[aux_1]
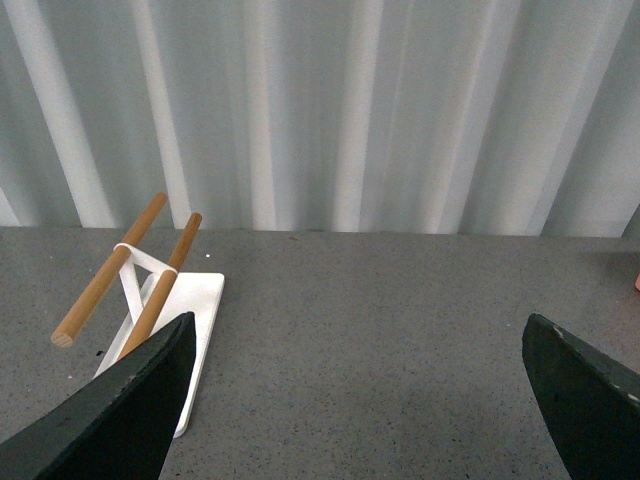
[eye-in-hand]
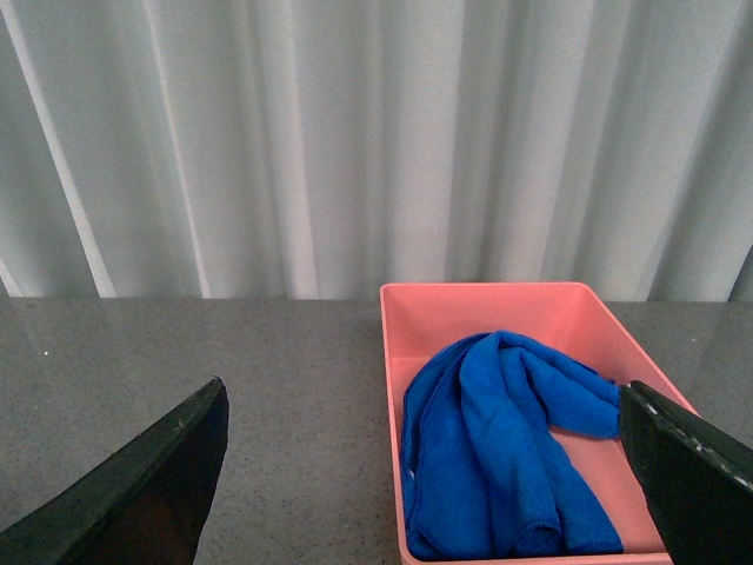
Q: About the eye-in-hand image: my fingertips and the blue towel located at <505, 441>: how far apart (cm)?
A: 32.3
